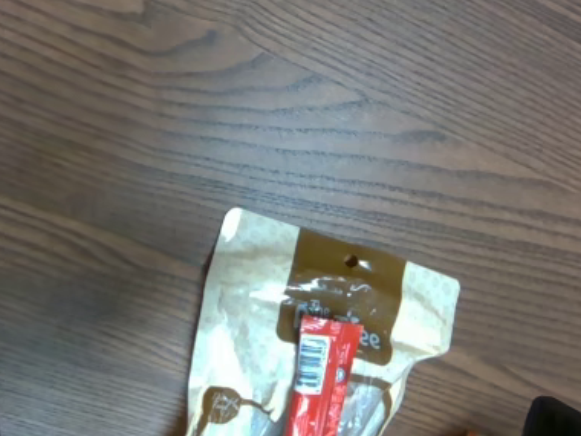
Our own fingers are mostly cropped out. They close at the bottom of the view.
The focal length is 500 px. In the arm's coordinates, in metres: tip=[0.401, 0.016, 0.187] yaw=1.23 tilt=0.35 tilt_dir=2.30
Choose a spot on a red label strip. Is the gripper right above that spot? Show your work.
Red label strip: at (329, 374)
Going straight down, the gripper lands at: (192, 257)
Offset right in the image ≈ 0.070 m
Offset up in the image ≈ -0.058 m
Image right, in the arm's axes = (cos(yaw), sin(yaw)) = (cos(1.23), sin(1.23)) = (0.334, 0.942)
Image up, in the arm's axes = (-sin(yaw), cos(yaw)) = (-0.942, 0.334)
Move = offset right × image right + offset up × image up = 0.070 × (0.334, 0.942) + (-0.058) × (-0.942, 0.334) = (0.078, 0.047) m
New position = tip + move = (0.401, 0.016) + (0.078, 0.047) = (0.479, 0.063) m
Distance to move = √(0.078² + 0.047²) = 0.091 m
Lined up (within 0.02 m)? 0.091 ≥ 0.02, so no
